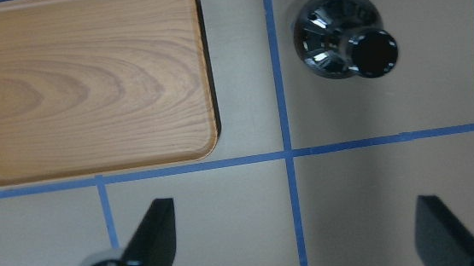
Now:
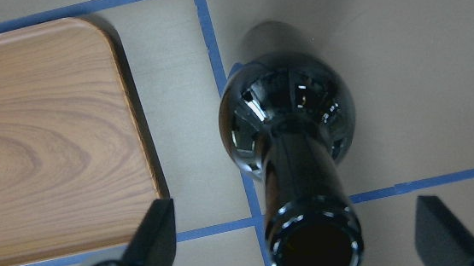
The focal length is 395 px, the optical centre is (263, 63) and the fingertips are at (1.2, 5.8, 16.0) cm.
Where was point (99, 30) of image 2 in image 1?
out of view
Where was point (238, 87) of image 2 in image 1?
[305, 15]
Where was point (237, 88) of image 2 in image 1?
[303, 16]
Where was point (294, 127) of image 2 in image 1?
[351, 25]
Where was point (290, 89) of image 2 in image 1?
[344, 9]
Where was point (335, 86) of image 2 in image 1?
[374, 15]
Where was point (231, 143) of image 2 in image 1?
[303, 50]
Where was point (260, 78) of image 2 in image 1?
[321, 5]
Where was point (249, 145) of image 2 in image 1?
[319, 45]
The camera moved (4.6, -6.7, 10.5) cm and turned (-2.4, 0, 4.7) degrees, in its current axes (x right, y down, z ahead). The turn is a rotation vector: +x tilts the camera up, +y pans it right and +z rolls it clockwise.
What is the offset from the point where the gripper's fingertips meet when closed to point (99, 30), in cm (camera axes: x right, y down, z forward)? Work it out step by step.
Same point in image 1: out of view, so can't triangulate
Depth by eye: about 33.3 cm
Right of the camera = (x - centre x) * depth / focal length = (99 - 263) * 33.3 / 395 = -13.8 cm
Down from the camera = (y - centre y) * depth / focal length = (30 - 63) * 33.3 / 395 = -2.8 cm
Offset = (right, down, depth) - fingertips = (-13.8, -2.8, 33.3) - (1.2, 5.8, 16.0) = (-15.0, -8.6, 17.3) cm
Would closing now pinch that exact spot? no
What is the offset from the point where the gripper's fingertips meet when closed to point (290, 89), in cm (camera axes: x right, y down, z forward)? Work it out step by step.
Same point in image 1: (344, 9)
Lens distortion: small
Corrected for the turn = (344, 9) rotated by (2.4, 0, -4.7) degrees = (339, -14)
Shift in y = -14 - 89 = -103 px
Pixels from centre = -14 - 63 = -77 px
Depth = (focal length * move down - pixels from centre * move ahead) / shift = (395 * (-6.7) - (-77) * 10.5) / (-103) = (-2646.5 - (-808.5)) / (-103) = -1838 / (-103) = 17.8 cm
Right of the camera = (x - centre x) * depth / focal length = (290 - 263) * 17.8 / 395 = 1.2 cm
Down from the camera = (y - centre y) * depth / focal length = (89 - 63) * 17.8 / 395 = 1.2 cm
Offset = (right, down, depth) - fingertips = (1.2, 1.2, 17.8) - (1.2, 5.8, 16.0) = (0.0, -4.6, 1.8) cm
Would closing now pinch that exact spot? no
